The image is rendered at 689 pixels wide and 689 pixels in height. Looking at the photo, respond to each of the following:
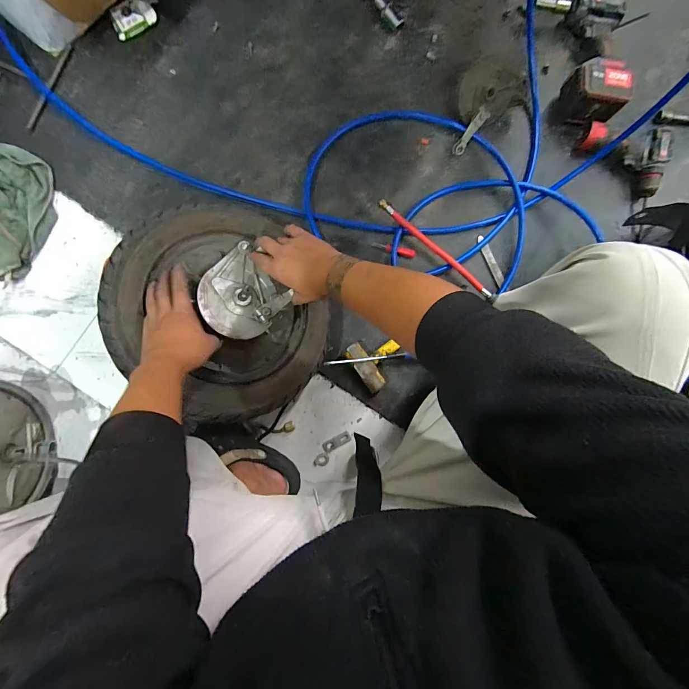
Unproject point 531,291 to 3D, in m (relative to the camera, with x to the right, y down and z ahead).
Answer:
(0.191, -0.055, 0.352)

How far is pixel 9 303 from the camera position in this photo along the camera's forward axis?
726 millimetres

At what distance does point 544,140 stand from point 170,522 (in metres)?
0.973

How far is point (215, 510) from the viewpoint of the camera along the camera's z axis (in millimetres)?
388

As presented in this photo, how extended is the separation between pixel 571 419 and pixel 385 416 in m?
0.568

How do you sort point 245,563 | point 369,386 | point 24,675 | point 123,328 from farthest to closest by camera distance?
point 369,386 > point 123,328 > point 245,563 > point 24,675

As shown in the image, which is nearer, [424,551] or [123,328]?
[424,551]

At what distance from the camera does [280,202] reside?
751mm

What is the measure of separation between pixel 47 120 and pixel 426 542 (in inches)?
40.97

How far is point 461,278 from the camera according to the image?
75.4 centimetres

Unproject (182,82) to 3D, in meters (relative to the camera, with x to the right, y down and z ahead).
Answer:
(-0.346, -0.560, 0.735)

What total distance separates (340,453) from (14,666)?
60.4 centimetres

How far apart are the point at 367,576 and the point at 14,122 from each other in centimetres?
106.3

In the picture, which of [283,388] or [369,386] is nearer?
[283,388]

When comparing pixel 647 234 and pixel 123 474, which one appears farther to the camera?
pixel 647 234

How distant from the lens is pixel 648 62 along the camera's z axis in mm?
782

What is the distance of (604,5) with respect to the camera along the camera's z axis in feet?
2.377

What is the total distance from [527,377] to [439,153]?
69.9cm

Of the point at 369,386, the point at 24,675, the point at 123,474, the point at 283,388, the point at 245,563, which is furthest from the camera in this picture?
the point at 369,386

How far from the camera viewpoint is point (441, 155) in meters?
0.765

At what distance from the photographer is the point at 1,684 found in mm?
182

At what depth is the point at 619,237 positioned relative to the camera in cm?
78.5

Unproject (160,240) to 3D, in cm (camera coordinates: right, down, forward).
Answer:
(-30.0, -16.9, 56.0)
